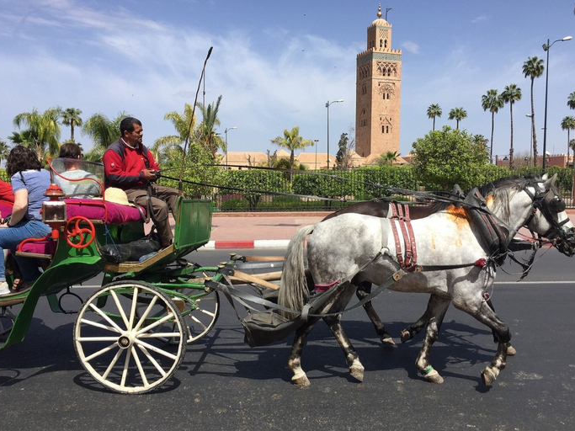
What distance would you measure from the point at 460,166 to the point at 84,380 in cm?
1534

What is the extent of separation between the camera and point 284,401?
138 inches

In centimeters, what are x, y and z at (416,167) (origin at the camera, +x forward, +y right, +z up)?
(1816, 487, 183)

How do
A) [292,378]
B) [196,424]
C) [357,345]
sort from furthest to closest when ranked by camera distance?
[357,345]
[292,378]
[196,424]

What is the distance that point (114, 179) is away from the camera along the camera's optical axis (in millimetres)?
4159

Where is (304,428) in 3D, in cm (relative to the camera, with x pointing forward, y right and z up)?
(312, 11, -137)

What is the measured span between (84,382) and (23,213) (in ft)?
4.65

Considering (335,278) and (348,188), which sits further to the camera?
(348,188)

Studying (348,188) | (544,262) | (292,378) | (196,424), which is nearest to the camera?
(196,424)

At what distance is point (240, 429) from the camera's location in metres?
3.11

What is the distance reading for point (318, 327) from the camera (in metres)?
5.35

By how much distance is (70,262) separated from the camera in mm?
3694

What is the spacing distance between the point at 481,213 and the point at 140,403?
2976 mm

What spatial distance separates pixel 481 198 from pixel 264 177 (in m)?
17.6

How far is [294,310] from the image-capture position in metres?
3.83

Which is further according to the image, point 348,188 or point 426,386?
point 348,188

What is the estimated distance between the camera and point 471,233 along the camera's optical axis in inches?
152

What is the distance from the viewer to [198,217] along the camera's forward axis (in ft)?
14.4

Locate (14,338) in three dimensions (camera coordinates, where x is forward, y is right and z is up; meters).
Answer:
(3.71, -2.06, -0.93)

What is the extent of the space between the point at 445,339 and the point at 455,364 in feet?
2.16

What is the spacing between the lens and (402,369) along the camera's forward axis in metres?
4.08

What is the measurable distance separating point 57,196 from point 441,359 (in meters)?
3.45

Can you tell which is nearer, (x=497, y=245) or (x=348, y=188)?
(x=497, y=245)
